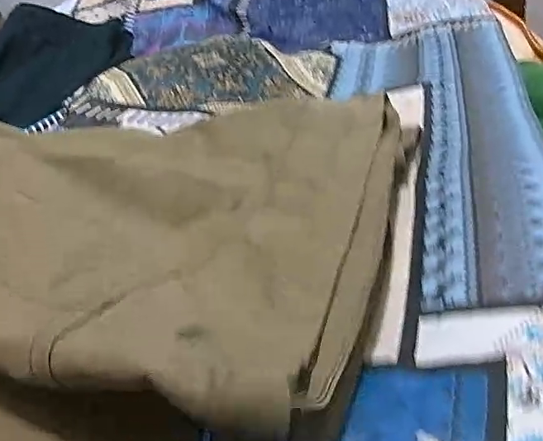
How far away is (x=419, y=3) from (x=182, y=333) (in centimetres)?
55.3

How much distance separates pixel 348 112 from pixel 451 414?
234mm

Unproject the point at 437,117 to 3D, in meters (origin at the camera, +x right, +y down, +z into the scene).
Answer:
(0.129, -0.083, 0.382)

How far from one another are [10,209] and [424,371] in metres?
0.19

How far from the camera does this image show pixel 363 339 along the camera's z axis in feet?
0.68

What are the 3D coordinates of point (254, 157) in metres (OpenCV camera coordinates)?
(-0.010, -0.040, 0.325)

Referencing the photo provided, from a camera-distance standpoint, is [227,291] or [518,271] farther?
[518,271]

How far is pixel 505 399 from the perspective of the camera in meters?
0.16

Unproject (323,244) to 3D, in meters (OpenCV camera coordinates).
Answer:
(0.023, 0.011, 0.227)

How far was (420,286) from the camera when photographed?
23.2cm

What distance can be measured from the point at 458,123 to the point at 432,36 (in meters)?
0.19

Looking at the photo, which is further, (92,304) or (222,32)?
(222,32)

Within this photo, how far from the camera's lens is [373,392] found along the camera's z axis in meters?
0.19

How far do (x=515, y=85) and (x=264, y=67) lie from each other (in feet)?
0.79

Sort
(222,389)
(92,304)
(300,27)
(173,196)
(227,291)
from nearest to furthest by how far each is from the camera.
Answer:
1. (222,389)
2. (92,304)
3. (227,291)
4. (173,196)
5. (300,27)

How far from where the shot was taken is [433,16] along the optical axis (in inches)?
20.97

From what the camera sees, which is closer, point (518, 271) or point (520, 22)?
point (518, 271)

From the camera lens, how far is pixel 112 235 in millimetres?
209

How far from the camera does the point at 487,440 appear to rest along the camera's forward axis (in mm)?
151

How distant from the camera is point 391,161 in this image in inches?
11.45

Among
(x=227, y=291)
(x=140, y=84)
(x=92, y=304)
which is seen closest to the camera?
(x=92, y=304)

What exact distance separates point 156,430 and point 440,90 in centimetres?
37.5

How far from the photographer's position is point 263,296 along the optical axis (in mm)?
186
